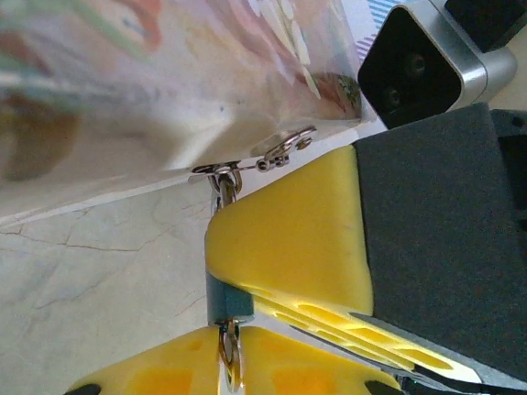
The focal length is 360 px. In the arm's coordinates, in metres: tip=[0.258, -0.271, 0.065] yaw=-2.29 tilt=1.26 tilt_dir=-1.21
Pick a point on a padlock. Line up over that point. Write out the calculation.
Padlock: pixel (225, 300)
Going straight down, the gripper lands at: (231, 345)
Gap right in the picture ≈ -0.008 m
Gap up in the picture ≈ 0.009 m
Picture right, in the arm's axes = (cos(yaw), sin(yaw)) = (cos(-2.29), sin(-2.29)) = (-0.659, -0.752)
Picture up, in the arm's axes = (-sin(yaw), cos(yaw)) = (0.752, -0.659)
Move = gap right × picture right + gap up × picture up = -0.008 × (-0.659, -0.752) + 0.009 × (0.752, -0.659) = (0.012, 0.000) m
New position = tip + move = (0.258, -0.271) + (0.012, 0.000) = (0.270, -0.271) m
Distance to move = √(0.012² + 0.000²) = 0.012 m
Lined up already (within 0.02 m)? 0.012 < 0.02, so yes
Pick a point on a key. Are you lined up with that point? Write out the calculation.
Key: pixel (231, 353)
Going straight down, the gripper lands at: (231, 345)
Gap right in the picture ≈ -0.002 m
Gap up in the picture ≈ -0.003 m
Picture right, in the arm's axes = (cos(yaw), sin(yaw)) = (cos(-2.29), sin(-2.29)) = (-0.659, -0.752)
Picture up, in the arm's axes = (-sin(yaw), cos(yaw)) = (0.752, -0.659)
Move = gap right × picture right + gap up × picture up = -0.002 × (-0.659, -0.752) + (-0.003) × (0.752, -0.659) = (-0.001, 0.003) m
New position = tip + move = (0.258, -0.271) + (-0.001, 0.003) = (0.257, -0.268) m
Distance to move = √((-0.001)² + 0.003²) = 0.003 m
Lined up (within 0.02 m)? 0.003 < 0.02, so yes
